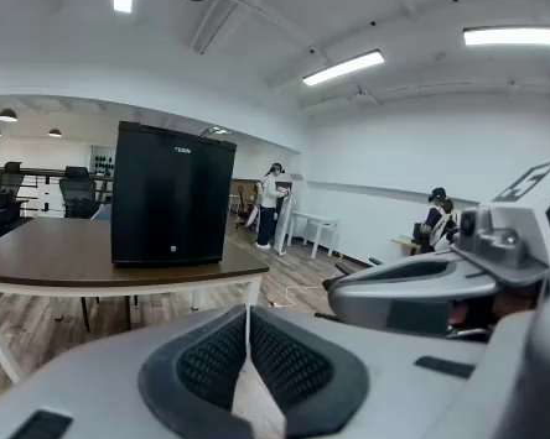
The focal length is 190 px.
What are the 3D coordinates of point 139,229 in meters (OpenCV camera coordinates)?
(-0.442, 0.036, 0.518)

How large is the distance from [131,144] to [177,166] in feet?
0.542

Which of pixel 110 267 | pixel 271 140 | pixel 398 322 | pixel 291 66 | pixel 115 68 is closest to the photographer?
pixel 398 322

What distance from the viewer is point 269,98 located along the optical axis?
3610 mm

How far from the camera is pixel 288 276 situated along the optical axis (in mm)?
2633

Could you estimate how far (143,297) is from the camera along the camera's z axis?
1.415 m

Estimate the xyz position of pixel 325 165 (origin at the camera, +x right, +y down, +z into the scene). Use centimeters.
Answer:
(115.4, -122.5, 415.1)

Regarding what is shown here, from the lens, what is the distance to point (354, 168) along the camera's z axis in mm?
3656

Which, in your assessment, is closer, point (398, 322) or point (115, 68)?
point (398, 322)

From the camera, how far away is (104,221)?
0.907 metres

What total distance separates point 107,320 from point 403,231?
4077 millimetres

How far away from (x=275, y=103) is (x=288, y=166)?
61.01 inches

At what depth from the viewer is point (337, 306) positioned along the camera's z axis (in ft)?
0.400

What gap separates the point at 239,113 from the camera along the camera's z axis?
332.2cm

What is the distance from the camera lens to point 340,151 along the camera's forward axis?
3.866 meters

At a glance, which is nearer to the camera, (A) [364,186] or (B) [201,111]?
(B) [201,111]

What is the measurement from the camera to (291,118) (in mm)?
4083

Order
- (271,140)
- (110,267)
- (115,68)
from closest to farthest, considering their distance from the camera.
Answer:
(110,267) → (115,68) → (271,140)

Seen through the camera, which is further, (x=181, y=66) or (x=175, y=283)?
(x=181, y=66)

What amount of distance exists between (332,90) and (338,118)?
0.659m

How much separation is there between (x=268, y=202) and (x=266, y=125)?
171.2cm

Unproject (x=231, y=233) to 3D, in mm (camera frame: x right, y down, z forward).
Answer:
(-1025, 326, 4295)

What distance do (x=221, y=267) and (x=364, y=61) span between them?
2754 millimetres
